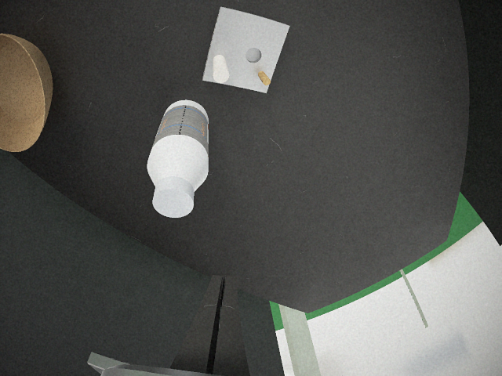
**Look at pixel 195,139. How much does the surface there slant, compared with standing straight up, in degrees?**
0 deg

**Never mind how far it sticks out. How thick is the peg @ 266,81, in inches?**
0.3 in

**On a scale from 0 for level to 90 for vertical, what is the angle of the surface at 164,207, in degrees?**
0 deg

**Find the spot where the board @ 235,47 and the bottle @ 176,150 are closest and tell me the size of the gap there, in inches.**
1.2 in

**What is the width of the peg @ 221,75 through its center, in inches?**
0.5 in

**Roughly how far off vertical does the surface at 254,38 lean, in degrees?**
90 deg

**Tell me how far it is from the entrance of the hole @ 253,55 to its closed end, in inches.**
0.3 in

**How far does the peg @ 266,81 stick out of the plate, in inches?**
1.0 in

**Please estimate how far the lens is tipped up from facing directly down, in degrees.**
44 deg

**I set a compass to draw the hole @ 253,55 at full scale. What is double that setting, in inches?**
0.6 in

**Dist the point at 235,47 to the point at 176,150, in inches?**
4.6 in

